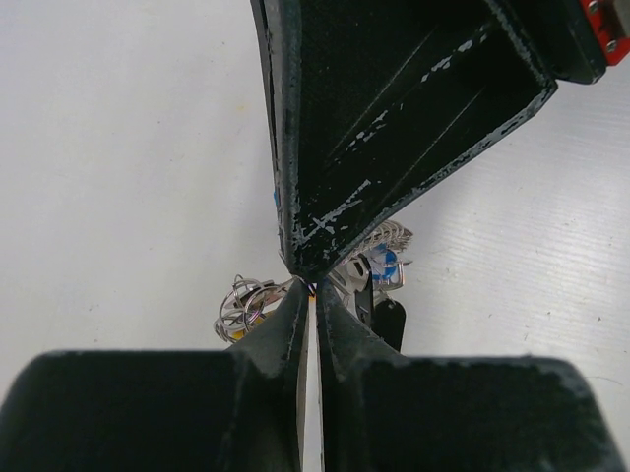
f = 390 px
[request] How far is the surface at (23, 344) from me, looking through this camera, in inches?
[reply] 13.3 in
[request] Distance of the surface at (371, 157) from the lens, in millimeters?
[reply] 99 mm
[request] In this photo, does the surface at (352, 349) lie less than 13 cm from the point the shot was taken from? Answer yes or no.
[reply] Yes
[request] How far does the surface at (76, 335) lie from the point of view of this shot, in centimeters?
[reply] 32.8 cm
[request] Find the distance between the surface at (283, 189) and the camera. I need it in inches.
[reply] 3.9 in
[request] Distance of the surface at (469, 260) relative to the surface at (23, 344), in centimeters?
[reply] 38.2 cm
